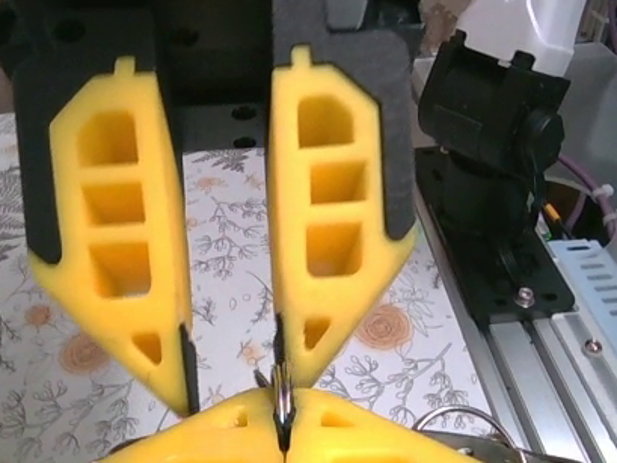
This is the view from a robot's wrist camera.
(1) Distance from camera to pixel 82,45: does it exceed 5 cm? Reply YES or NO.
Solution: YES
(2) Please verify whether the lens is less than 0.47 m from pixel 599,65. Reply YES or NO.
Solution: NO
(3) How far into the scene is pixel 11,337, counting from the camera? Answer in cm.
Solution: approx. 40.9 cm
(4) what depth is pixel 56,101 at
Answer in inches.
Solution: approx. 4.1 in
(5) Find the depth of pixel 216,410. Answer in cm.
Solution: approx. 8.3 cm
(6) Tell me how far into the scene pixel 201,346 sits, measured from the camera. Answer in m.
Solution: approx. 0.400 m
